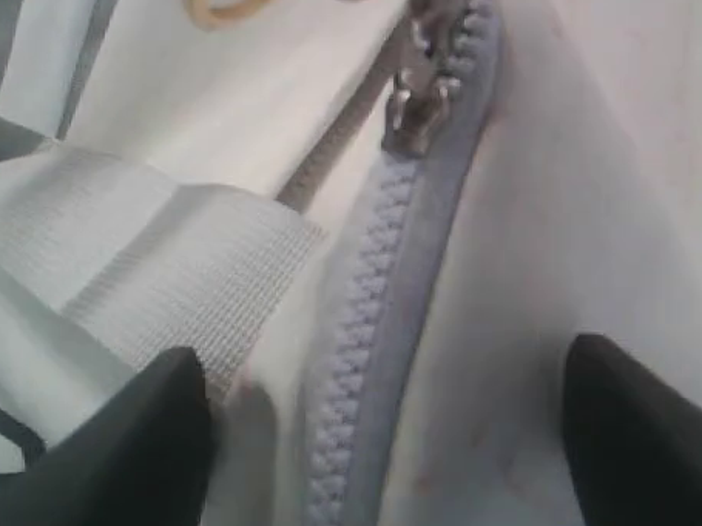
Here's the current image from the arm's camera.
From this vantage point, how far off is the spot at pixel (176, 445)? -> 4.2 inches
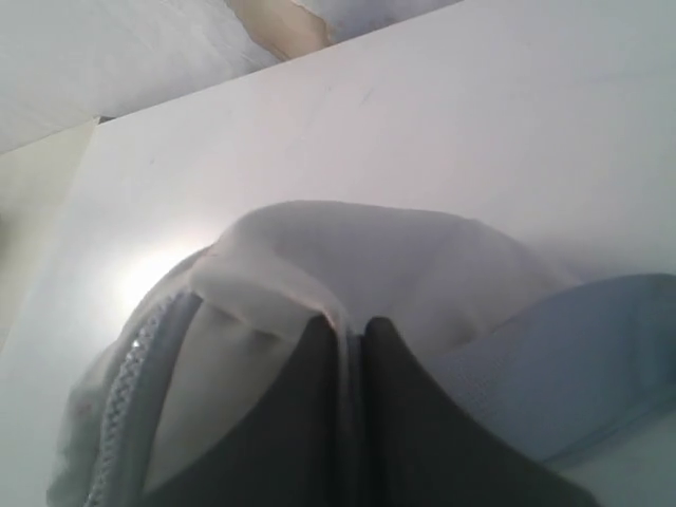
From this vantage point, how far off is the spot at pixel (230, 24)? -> 22.8 inches
